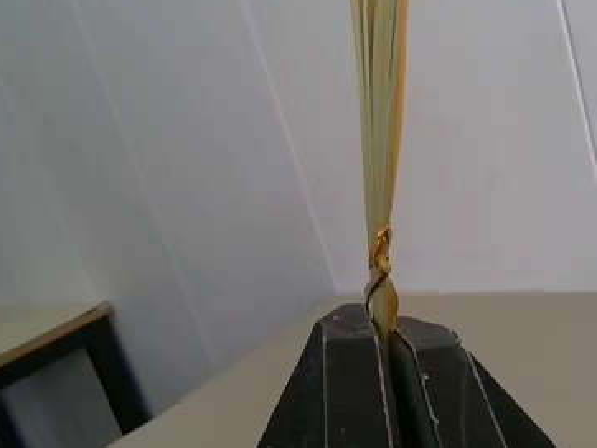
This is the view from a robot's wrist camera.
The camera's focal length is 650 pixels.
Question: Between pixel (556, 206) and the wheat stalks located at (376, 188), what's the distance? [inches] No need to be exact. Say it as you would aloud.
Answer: twenty-four inches

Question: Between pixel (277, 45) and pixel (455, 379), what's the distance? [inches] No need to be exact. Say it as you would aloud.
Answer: thirty inches

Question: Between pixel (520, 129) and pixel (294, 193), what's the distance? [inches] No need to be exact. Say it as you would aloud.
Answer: thirteen inches

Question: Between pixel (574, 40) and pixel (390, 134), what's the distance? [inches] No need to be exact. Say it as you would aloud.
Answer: twenty-two inches

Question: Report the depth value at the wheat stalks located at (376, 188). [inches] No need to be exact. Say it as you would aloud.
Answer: four inches

